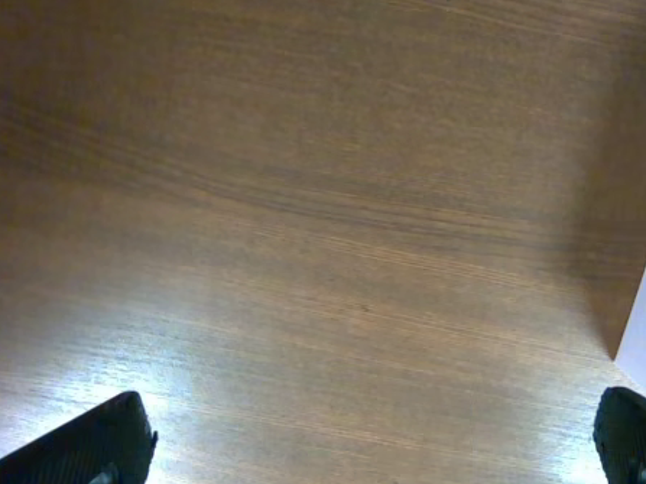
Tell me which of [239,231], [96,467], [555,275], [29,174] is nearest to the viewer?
[96,467]

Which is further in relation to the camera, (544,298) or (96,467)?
(544,298)

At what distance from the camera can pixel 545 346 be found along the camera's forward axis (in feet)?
1.16

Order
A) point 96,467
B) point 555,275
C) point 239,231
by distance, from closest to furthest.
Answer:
point 96,467
point 555,275
point 239,231

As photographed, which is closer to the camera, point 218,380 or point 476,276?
point 476,276

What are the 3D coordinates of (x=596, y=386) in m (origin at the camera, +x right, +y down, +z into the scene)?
(0.219, 0.116, 0.350)

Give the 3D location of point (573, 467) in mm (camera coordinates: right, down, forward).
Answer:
(207, 187, 362)

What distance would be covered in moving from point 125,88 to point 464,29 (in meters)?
0.27

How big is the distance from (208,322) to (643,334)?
0.34 metres

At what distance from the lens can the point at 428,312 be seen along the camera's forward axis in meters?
0.37

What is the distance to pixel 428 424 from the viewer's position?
1.251 ft

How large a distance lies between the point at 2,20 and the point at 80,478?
0.44 m

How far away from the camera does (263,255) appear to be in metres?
0.39

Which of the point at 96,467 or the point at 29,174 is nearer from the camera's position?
the point at 96,467

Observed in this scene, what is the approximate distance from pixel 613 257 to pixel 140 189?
378mm

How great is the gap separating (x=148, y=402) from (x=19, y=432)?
0.13 m

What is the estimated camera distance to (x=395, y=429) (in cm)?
38.7

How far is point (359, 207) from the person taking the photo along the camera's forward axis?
36.8 cm

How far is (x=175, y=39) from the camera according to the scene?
379 millimetres

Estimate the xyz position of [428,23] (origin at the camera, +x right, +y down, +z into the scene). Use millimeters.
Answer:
(78, -161, 340)

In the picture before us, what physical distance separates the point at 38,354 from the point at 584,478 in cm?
48.3

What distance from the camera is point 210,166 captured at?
38.7 cm

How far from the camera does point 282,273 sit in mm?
388
